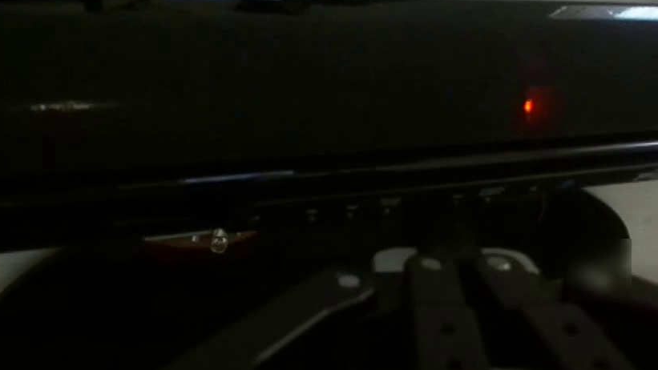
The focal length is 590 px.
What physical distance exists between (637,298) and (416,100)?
0.107 meters

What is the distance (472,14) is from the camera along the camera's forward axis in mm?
228

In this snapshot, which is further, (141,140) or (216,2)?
(216,2)

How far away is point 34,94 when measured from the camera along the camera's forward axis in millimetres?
166

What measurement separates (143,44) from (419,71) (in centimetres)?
9.4

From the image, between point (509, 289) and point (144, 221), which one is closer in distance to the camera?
point (509, 289)

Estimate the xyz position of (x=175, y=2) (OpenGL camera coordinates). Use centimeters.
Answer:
(-5.1, 6.1, -19.2)

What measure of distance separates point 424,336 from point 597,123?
159 millimetres

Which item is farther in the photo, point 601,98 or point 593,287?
point 601,98

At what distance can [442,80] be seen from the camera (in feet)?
0.686

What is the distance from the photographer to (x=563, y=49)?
23.3cm

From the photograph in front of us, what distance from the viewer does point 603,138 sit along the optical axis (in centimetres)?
22.0

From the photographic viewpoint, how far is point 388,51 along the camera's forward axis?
20.8 centimetres

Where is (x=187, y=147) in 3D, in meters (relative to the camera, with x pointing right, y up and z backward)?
(-0.041, 0.011, -0.173)

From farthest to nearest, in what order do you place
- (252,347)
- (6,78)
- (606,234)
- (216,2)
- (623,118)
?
(606,234), (623,118), (216,2), (6,78), (252,347)

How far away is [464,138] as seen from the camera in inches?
7.95

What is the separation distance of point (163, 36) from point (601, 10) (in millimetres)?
184

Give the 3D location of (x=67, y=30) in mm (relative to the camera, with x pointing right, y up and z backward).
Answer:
(-79, 47, -176)

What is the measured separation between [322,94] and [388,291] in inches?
3.38

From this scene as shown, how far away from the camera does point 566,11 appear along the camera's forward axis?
0.244 metres

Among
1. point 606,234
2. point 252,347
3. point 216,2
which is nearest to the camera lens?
point 252,347

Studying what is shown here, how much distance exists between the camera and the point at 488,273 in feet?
0.418
